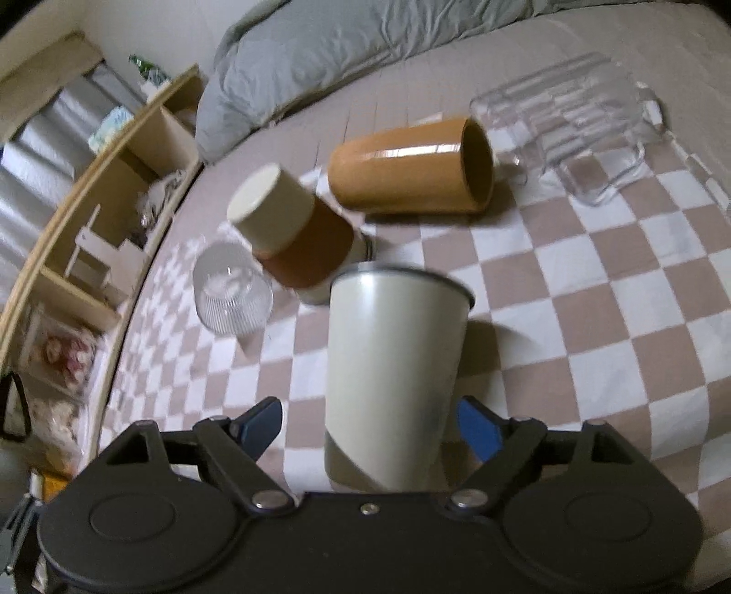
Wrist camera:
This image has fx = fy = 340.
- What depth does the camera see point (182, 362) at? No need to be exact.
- Depth: 36 cm.
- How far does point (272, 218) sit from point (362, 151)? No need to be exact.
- It comes to 9 cm.
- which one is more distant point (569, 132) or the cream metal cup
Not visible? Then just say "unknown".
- Point (569, 132) sits farther back.
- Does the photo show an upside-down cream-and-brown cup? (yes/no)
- Yes.
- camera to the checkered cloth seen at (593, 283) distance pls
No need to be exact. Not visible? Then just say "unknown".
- The checkered cloth seen at (593, 283) sits about 17 cm away.
